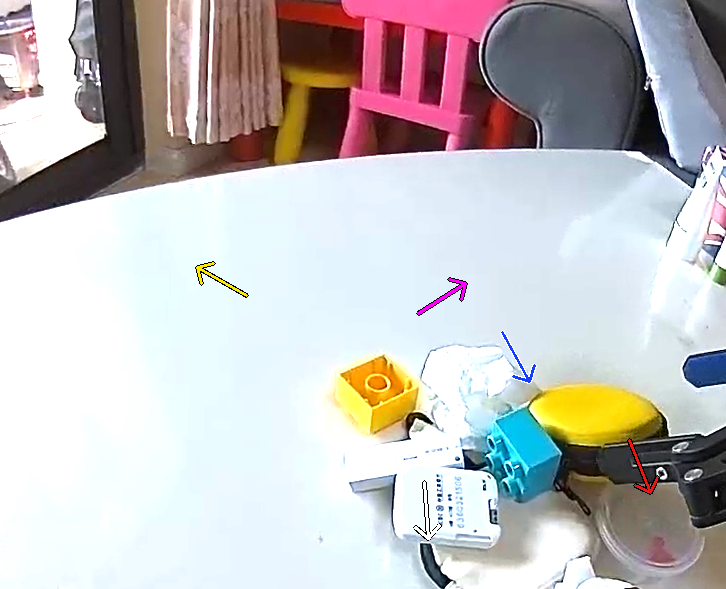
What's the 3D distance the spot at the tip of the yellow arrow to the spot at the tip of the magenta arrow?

around 19.5cm

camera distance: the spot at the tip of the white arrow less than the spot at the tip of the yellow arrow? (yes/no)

yes

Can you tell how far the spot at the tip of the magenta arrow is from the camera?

around 43.5cm

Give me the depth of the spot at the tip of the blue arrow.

around 31.9cm

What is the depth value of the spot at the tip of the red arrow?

around 29.1cm

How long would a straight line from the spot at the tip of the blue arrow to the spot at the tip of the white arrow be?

around 11.7cm

